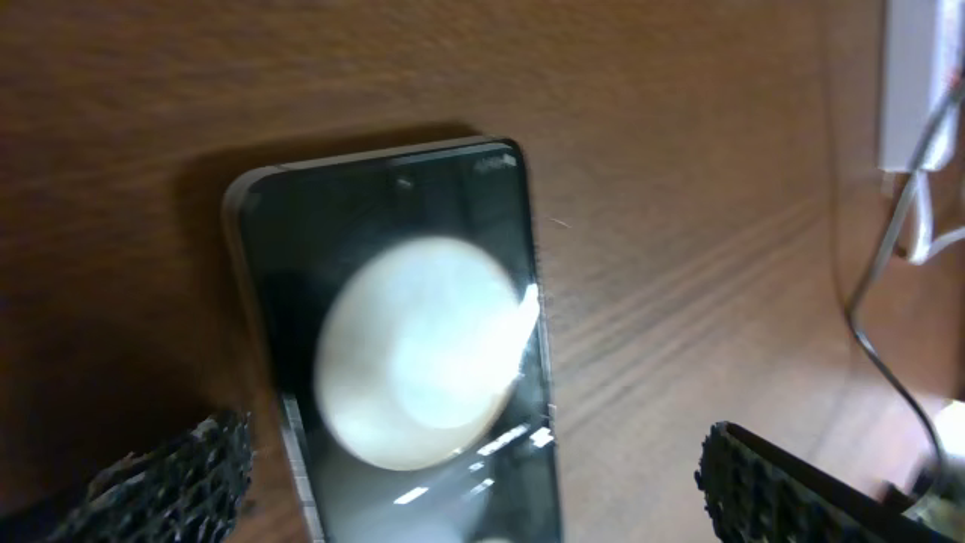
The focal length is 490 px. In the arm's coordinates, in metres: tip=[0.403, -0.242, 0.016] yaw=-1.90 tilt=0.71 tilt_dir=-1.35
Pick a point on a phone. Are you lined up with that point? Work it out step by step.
Phone: at (320, 213)
Going straight down, the gripper lands at: (414, 403)
Error right in the image ≈ -0.022 m
Error up in the image ≈ 0.044 m
Image right, in the arm's axes = (cos(yaw), sin(yaw)) = (cos(-1.90), sin(-1.90)) = (-0.323, -0.946)
Image up, in the arm's axes = (-sin(yaw), cos(yaw)) = (0.946, -0.323)
Move = error right × image right + error up × image up = -0.022 × (-0.323, -0.946) + 0.044 × (0.946, -0.323) = (0.049, 0.007) m
New position = tip + move = (0.403, -0.242) + (0.049, 0.007) = (0.452, -0.235) m
Length of the move = √(0.049² + 0.007²) = 0.049 m
Lined up (within 0.02 m)? 0.049 ≥ 0.02, so no
